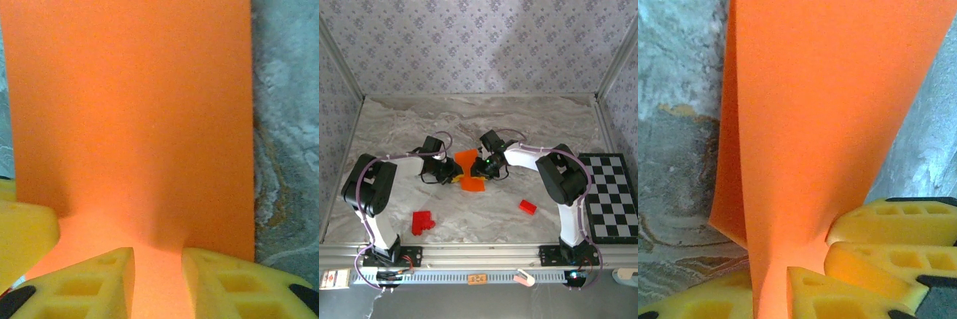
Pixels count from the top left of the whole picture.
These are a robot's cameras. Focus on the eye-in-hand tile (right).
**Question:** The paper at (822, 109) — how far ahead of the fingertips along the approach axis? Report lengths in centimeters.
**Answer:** Close to 1.7 cm.

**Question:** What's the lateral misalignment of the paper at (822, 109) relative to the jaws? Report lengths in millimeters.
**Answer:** 15 mm right, roughly.

